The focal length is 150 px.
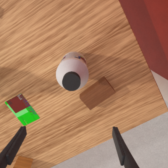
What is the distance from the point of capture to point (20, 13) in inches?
12.39

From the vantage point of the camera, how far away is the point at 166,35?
1.132 ft

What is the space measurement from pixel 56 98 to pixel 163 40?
12.05 inches

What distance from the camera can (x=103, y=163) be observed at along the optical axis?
147.7cm

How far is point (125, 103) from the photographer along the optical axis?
400 mm

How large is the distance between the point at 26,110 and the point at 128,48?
0.304 meters

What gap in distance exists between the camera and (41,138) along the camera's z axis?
0.433 metres

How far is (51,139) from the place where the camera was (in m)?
0.436

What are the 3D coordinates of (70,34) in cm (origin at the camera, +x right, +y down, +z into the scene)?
(-3.1, -11.0, 33.2)

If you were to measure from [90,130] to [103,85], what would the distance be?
0.500 feet

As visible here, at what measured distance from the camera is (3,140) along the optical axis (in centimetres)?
43.3

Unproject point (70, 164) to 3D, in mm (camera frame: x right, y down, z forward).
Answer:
(-138, 803, 1470)

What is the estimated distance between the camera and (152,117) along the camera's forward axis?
418mm

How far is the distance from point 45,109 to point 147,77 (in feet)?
0.915

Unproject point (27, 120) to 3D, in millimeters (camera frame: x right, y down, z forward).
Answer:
(-156, 102, 409)

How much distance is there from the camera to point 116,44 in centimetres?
34.3
